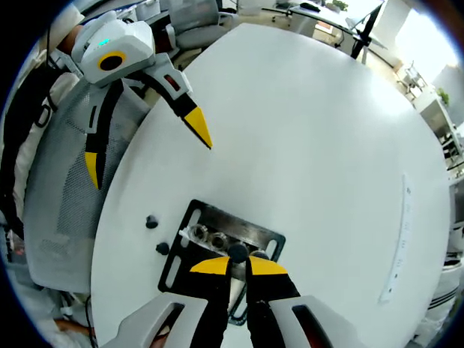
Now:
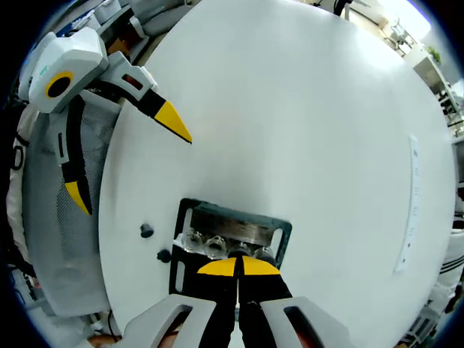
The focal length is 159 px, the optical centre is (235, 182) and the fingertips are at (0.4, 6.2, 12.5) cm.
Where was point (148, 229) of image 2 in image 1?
[153, 221]
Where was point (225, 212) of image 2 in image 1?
[230, 215]
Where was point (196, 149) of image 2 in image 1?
[213, 156]
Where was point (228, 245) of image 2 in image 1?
[229, 242]
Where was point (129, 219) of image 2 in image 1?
[135, 209]
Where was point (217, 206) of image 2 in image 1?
[223, 211]
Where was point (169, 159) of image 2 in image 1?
[186, 161]
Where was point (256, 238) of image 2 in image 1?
[255, 240]
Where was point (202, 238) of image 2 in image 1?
[207, 232]
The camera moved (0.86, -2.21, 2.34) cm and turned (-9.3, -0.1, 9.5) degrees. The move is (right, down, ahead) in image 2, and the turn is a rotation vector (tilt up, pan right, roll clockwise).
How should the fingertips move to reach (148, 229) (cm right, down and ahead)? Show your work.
Same point in image 1: (153, 221)
Lens distortion: noticeable, but triangulation still works here
Corrected for the turn = (153, 221) rotated by (9.3, 0.1, -9.5) degrees = (161, 207)
Shift in y = 207 − 229 = -22 px
Pixels from centre = 207 − 182 = 25 px
Depth = (focal length × move down − pixels from centre × move ahead) ÷ shift = (159 × (-2.21) − 25 × 2.34) ÷ (-22) = (-351.39 − 58.5) ÷ (-22) = -409.89 ÷ (-22) = 18.6 cm
Right of the camera ≈ -11.8 cm
Down from the camera ≈ 6.4 cm
From the fingertips = (right, down, depth) − fingertips = (-11.8, 6.4, 18.6) − (0.4, 6.2, 12.5) = (-12.2, 0.2, 6.1) cm
Between the fingers? no
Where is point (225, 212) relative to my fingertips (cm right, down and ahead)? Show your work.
Same point in image 1: (230, 215)
Lens distortion: small
Corrected for the turn = (230, 215) rotated by (9.3, 0.1, -9.5) degrees = (234, 189)
Shift in y = 189 − 212 = -23 px
Pixels from centre = 189 − 182 = 7 px
Depth = (focal length × move down − pixels from centre × move ahead) ÷ shift = (159 × (-2.21) − 7 × 2.34) ÷ (-23) = (-351.39 − 16.38) ÷ (-23) = -367.77 ÷ (-23) = 16.0 cm
Right of the camera = (x − centre x) × depth ÷ focal length = (225 − 235) × 16.0 ÷ 159 = -1.0 cm
Down from the camera = (y − centre y) × depth ÷ focal length = (212 − 182) × 16.0 ÷ 159 = 3.0 cm
From the fingertips = (right, down, depth) − fingertips = (-1.0, 3.0, 16.0) − (0.4, 6.2, 12.5) = (-1.4, -3.2, 3.5) cm
Between the fingers? no
